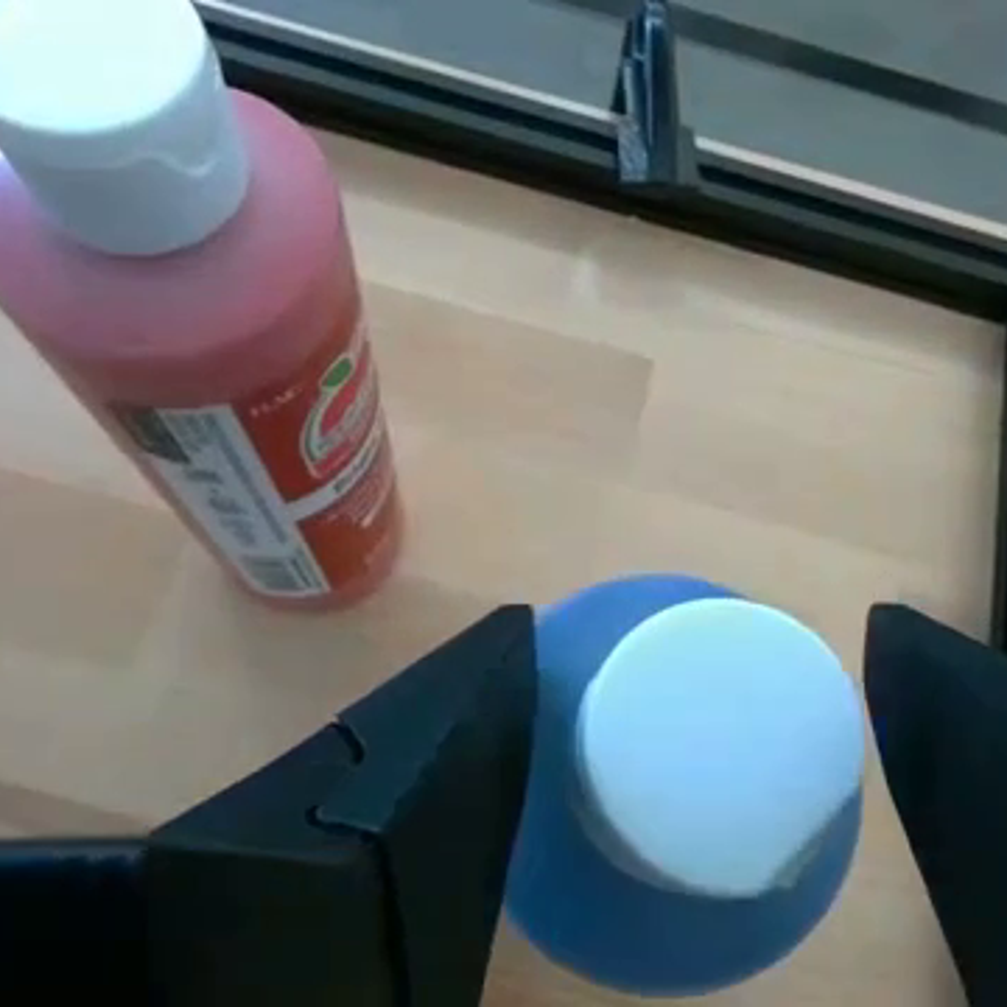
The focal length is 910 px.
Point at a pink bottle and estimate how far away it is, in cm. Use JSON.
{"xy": [158, 236], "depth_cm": 11.4}
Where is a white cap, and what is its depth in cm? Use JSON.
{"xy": [85, 74], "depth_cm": 10.1}
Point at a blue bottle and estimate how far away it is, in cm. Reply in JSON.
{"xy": [686, 834], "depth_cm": 7.9}
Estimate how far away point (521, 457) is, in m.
0.27
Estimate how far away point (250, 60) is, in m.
0.29
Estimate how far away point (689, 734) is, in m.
0.08
